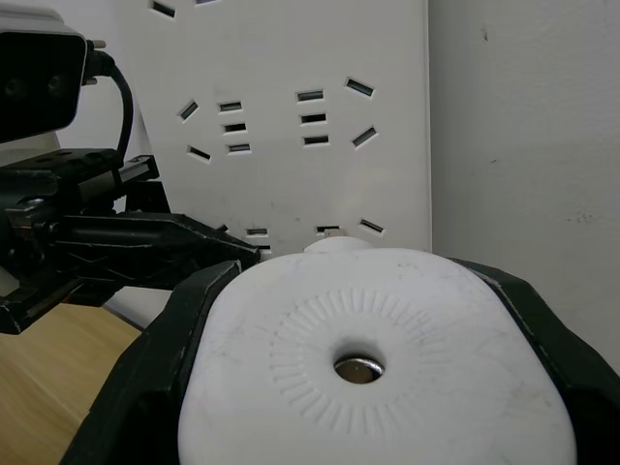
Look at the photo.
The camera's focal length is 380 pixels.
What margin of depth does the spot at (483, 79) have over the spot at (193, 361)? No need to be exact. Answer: 2 in.
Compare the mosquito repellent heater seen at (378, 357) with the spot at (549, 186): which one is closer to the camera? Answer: The mosquito repellent heater seen at (378, 357).
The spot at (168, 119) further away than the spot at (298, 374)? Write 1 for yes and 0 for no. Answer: 1
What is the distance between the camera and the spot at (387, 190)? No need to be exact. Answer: 5 in.
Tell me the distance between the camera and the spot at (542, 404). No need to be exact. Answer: 2 in.
